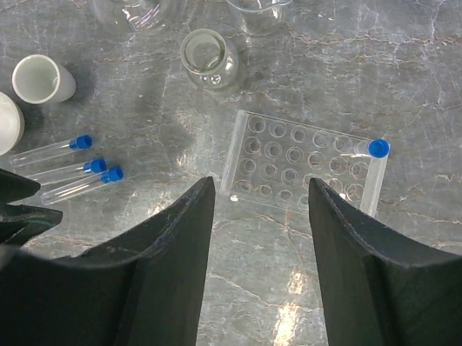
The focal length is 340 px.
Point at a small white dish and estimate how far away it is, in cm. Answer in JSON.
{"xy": [7, 123], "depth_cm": 32.7}
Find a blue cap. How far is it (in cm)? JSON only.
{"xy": [82, 142], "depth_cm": 32.4}
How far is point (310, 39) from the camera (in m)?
0.33
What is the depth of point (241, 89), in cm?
32.8
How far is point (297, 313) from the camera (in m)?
0.32
